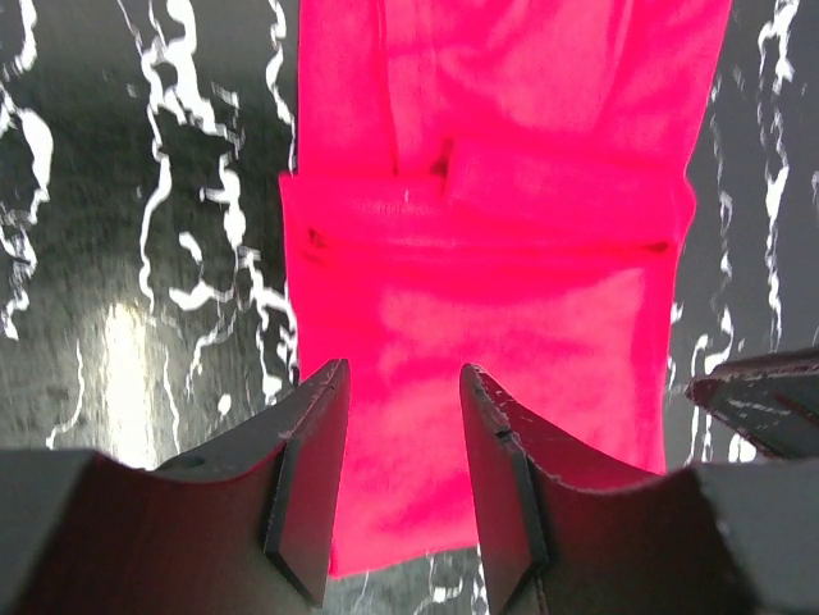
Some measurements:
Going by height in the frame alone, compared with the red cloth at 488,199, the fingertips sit lower.
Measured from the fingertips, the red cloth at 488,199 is 3.7 in away.
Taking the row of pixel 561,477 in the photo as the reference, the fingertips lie above it.
